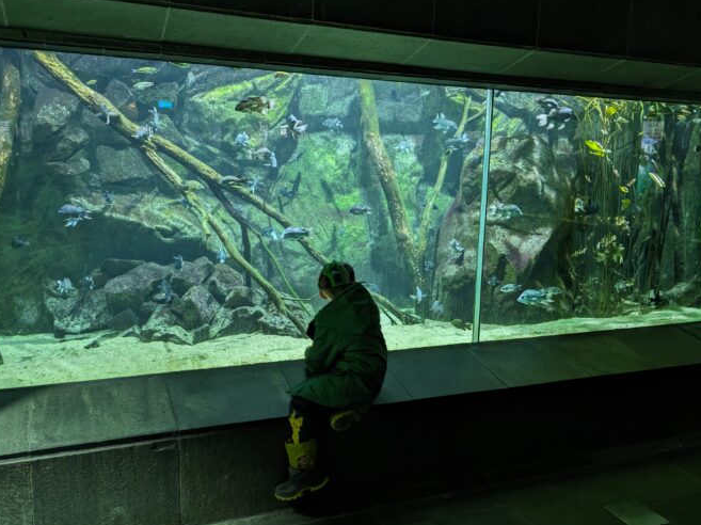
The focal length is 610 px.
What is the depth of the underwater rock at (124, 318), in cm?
430.9
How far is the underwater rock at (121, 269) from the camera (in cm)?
420.3
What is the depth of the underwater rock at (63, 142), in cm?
403.9
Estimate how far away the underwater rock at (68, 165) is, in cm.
405.1
